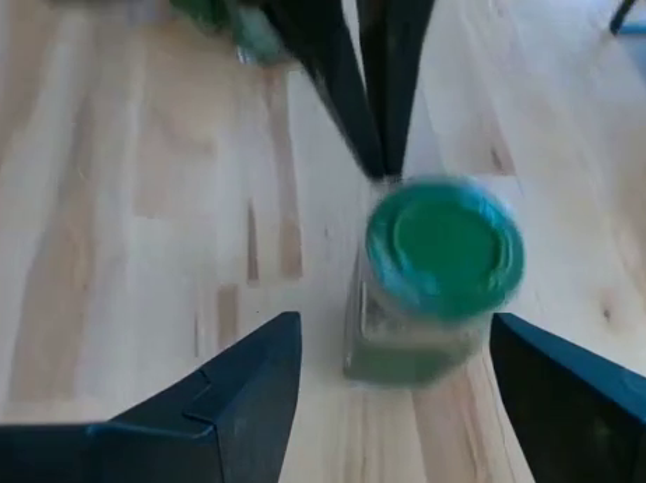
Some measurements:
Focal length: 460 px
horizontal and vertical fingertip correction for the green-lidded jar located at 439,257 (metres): 0.011 to the right; 0.012 up
